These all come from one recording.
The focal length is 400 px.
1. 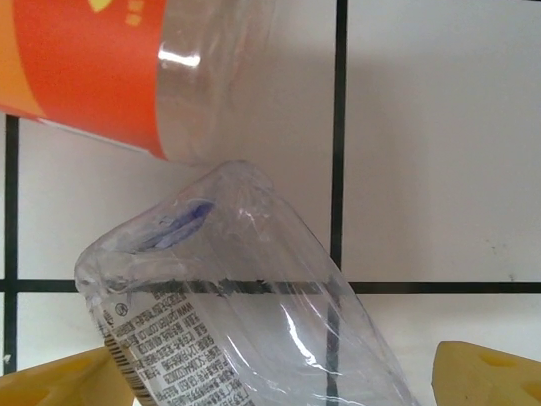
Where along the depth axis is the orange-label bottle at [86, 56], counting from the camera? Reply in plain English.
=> The distance from the camera to the orange-label bottle at [86, 56] is 0.061 m.
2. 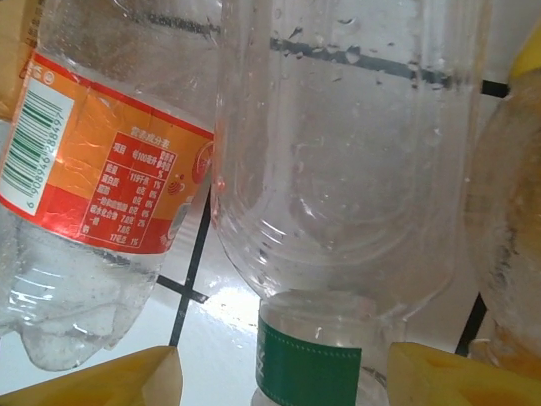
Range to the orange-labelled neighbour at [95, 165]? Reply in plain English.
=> The image puts the orange-labelled neighbour at [95, 165] at a depth of 0.102 m.
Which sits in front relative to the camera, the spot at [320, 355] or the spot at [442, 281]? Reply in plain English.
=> Of the spot at [320, 355] and the spot at [442, 281], the camera is closer to the spot at [320, 355].
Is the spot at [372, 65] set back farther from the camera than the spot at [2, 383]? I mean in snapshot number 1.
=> yep
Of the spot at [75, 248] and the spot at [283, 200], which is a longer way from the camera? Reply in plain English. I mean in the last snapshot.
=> In terms of distance to the camera, between the spot at [75, 248] and the spot at [283, 200] the larger belongs to the spot at [283, 200].
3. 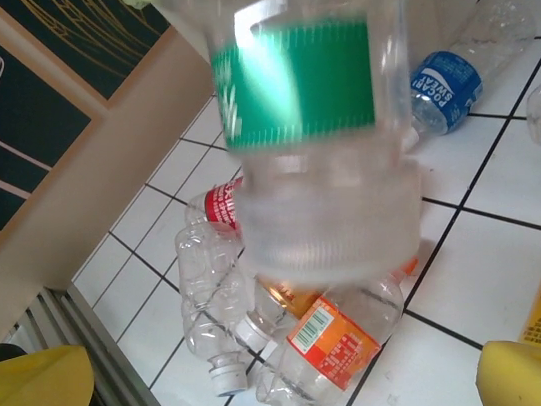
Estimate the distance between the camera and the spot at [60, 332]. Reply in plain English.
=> From the lens, the spot at [60, 332] is about 0.575 m away.
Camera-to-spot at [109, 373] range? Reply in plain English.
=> The camera sees the spot at [109, 373] at a depth of 0.463 m.
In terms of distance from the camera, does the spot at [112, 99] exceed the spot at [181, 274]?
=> yep
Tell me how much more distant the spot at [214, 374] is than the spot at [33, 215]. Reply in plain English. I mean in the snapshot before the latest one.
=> The range offset of the spot at [214, 374] beyond the spot at [33, 215] is 0.051 m.
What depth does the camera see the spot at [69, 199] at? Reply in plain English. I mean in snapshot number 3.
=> The spot at [69, 199] lies at roughly 0.678 m from the camera.
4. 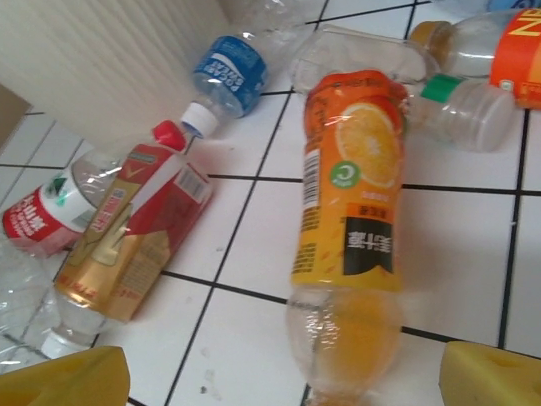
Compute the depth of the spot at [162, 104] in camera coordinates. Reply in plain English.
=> Seen from the camera, the spot at [162, 104] lies at a depth of 0.393 m.
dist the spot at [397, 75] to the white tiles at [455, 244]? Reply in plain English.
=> Measured point to point, the spot at [397, 75] and the white tiles at [455, 244] are 0.120 m apart.
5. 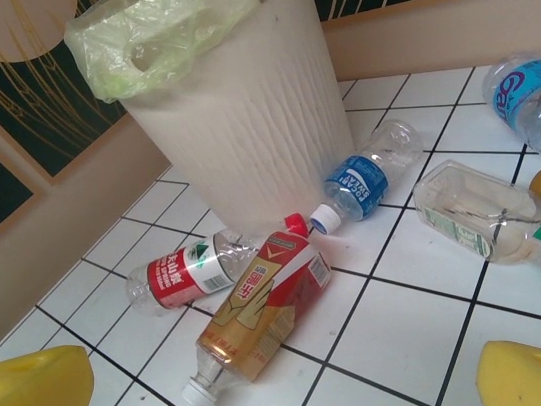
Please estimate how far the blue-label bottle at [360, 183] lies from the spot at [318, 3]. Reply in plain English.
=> The blue-label bottle at [360, 183] and the spot at [318, 3] sit about 0.393 m from each other.
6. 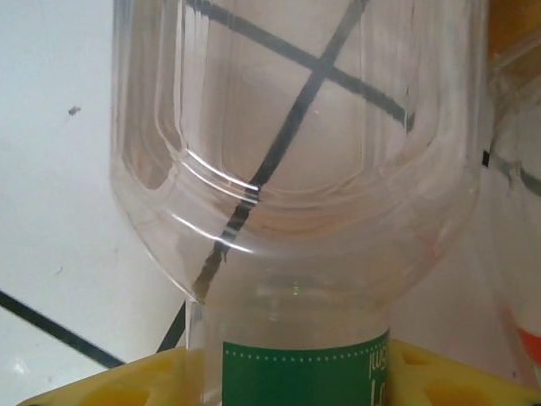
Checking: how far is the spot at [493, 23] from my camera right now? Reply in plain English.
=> The spot at [493, 23] has a depth from the camera of 0.108 m.
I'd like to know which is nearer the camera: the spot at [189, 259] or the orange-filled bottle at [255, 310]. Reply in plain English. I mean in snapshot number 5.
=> Between the spot at [189, 259] and the orange-filled bottle at [255, 310], the one closer to the camera is the orange-filled bottle at [255, 310].
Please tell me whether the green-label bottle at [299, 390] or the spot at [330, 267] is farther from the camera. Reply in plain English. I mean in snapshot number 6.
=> Of the green-label bottle at [299, 390] and the spot at [330, 267], the one with the larger depth is the spot at [330, 267].
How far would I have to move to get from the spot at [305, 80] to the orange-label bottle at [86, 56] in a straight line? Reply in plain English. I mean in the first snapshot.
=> Going straight from the spot at [305, 80] to the orange-label bottle at [86, 56] covers 0.078 m.
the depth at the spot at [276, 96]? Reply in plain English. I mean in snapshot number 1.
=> The spot at [276, 96] has a depth from the camera of 0.126 m.
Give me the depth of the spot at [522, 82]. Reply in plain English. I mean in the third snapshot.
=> The spot at [522, 82] has a depth from the camera of 0.366 m.
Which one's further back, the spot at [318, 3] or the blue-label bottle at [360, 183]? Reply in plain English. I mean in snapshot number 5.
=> Of the spot at [318, 3] and the blue-label bottle at [360, 183], the more remote from the camera is the spot at [318, 3].
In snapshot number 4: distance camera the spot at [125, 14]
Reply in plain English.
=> Along the camera's viewing axis, the spot at [125, 14] is 0.329 m out.
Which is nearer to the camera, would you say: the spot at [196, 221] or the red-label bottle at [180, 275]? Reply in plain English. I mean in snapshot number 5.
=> Between the spot at [196, 221] and the red-label bottle at [180, 275], the one more in the foreground is the red-label bottle at [180, 275].
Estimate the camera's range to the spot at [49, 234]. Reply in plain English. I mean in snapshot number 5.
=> Along the camera's viewing axis, the spot at [49, 234] is 0.710 m out.
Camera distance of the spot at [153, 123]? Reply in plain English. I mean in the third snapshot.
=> The range from the camera to the spot at [153, 123] is 0.744 m.
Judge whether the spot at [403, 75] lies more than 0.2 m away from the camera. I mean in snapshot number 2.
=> nope
